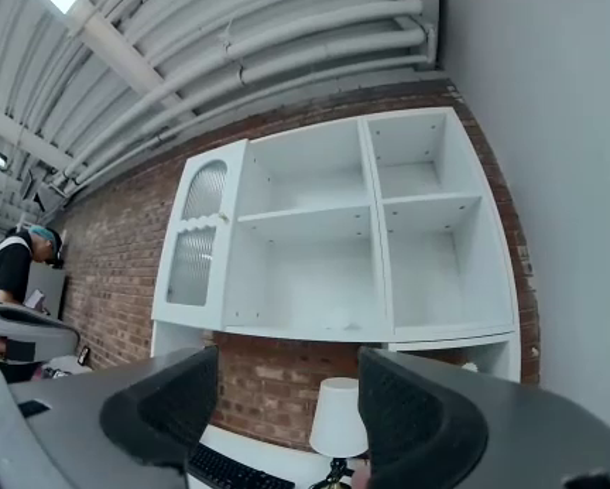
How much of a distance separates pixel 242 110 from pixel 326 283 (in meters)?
1.237

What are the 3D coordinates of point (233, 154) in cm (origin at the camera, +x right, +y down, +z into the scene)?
(-24.8, -31.7, 69.8)

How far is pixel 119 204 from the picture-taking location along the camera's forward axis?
1495 mm

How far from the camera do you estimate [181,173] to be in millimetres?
1288

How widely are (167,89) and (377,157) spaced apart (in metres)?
1.246

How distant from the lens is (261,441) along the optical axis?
2.105ft

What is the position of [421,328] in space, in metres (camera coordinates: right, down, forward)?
(0.241, 0.171, 0.397)

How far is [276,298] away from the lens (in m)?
0.757

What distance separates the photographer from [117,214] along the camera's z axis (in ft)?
4.747

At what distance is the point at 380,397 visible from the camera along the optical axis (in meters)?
0.073

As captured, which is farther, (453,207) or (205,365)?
(453,207)

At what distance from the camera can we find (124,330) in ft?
3.331

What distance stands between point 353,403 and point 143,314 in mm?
1184

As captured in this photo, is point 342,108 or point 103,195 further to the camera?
point 103,195

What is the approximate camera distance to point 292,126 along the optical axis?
1.107 m

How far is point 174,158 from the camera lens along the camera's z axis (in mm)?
1392

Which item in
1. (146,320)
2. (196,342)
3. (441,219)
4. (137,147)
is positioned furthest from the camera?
(137,147)

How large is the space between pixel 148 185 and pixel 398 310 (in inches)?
71.06

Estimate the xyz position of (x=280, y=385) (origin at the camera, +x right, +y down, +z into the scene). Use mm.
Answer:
(-87, 524, 707)

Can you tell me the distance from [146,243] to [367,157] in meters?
1.362

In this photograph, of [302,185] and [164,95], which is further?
[164,95]

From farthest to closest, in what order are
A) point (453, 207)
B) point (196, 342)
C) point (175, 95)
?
point (175, 95) → point (196, 342) → point (453, 207)

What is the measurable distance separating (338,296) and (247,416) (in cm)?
60.5
